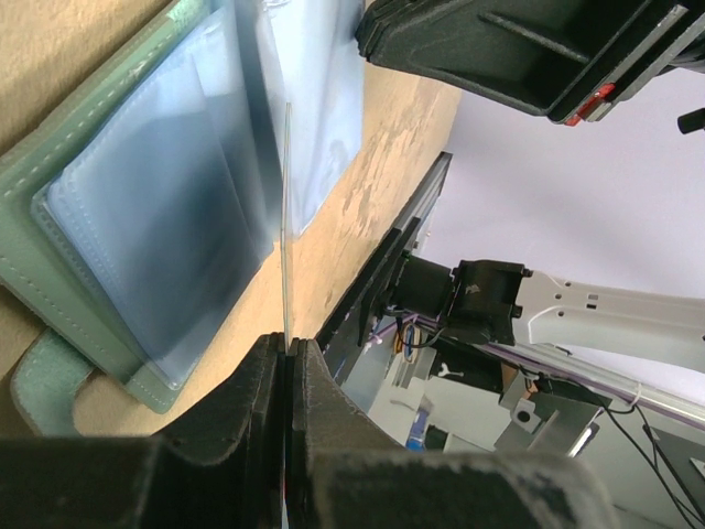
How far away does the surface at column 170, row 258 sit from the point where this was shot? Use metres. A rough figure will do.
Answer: Estimated at 0.12 metres.
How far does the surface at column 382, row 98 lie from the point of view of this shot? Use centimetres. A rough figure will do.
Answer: It's roughly 30 centimetres from the lens.
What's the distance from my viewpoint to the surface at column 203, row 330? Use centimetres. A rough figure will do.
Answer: It's about 15 centimetres away.
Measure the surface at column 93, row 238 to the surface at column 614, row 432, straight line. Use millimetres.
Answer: About 942 millimetres, straight-line.
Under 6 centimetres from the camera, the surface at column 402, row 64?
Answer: No
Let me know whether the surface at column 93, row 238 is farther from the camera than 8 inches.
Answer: No
